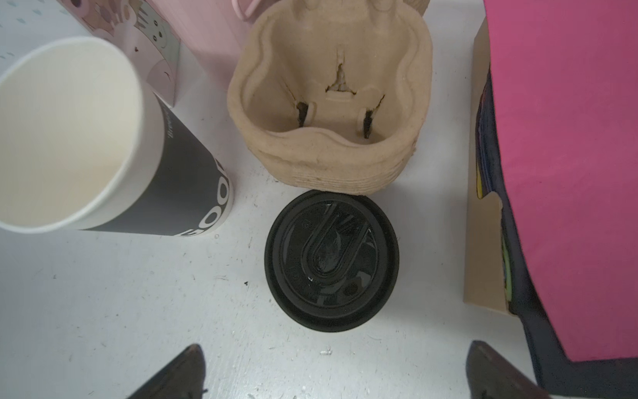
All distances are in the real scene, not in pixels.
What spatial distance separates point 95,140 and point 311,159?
0.435ft

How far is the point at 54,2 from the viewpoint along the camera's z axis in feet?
0.51

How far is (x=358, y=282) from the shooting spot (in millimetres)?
159

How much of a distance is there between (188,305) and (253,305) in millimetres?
53

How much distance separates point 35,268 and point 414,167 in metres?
0.34

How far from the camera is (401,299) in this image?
18.2 cm

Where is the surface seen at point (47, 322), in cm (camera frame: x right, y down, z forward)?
(-22.6, 9.6, 21.5)

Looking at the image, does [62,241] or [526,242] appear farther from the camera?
[62,241]

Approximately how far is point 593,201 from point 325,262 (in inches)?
5.97

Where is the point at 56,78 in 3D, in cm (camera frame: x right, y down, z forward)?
(-13.0, -5.5, 13.4)

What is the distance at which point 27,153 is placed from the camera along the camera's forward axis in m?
0.14

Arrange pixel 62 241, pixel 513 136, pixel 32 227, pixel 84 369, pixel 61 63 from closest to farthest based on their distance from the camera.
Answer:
pixel 32 227, pixel 61 63, pixel 513 136, pixel 84 369, pixel 62 241

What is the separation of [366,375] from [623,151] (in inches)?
7.76

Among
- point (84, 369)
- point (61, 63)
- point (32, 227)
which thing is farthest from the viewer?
point (84, 369)

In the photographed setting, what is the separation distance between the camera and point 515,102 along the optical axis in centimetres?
15.3

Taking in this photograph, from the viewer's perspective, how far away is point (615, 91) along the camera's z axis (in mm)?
147

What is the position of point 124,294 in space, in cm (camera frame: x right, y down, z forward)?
(-15.9, 7.4, 21.2)

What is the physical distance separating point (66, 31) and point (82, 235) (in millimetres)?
152

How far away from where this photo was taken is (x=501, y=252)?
14.1 centimetres

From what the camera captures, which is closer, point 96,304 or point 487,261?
point 487,261

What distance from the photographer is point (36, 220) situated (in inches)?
4.43

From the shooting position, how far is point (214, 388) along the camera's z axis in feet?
0.60
